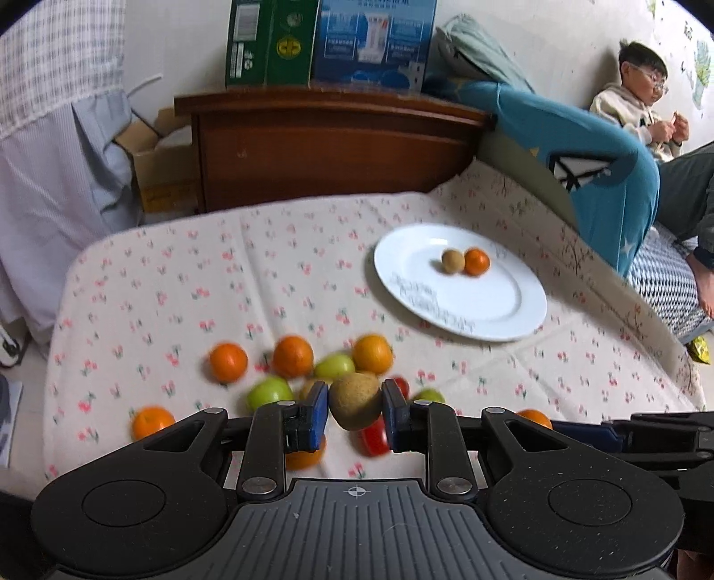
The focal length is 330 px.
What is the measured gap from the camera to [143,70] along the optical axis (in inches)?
21.08

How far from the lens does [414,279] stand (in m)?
0.350

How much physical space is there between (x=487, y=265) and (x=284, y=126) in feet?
1.073

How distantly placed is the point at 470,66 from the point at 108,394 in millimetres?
709

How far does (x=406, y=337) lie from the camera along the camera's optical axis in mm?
293

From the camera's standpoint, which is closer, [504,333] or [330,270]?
[504,333]

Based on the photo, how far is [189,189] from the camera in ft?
1.789

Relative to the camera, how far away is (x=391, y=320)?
30.7 centimetres

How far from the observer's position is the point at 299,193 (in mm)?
489

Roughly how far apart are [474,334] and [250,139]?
0.385 metres

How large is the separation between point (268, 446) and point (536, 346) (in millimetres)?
299

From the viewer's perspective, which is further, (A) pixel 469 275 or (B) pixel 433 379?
(A) pixel 469 275

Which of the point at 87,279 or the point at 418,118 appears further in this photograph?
the point at 418,118

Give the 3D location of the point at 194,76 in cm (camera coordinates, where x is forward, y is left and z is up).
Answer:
(60.3, 40.4, 57.5)

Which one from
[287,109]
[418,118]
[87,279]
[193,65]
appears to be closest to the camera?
[87,279]

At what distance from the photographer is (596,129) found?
287 millimetres

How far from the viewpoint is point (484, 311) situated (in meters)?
0.327

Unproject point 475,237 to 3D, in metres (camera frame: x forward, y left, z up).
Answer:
(0.424, -0.158, 0.095)

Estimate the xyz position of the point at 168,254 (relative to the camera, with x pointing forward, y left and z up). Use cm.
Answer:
(33.3, 21.6, 6.1)

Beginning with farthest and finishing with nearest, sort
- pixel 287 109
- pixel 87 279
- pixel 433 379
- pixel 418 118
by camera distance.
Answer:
pixel 418 118 → pixel 287 109 → pixel 87 279 → pixel 433 379

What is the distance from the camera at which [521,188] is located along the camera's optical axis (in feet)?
1.379

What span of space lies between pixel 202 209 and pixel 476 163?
0.449 m

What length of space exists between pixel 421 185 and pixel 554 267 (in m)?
0.261
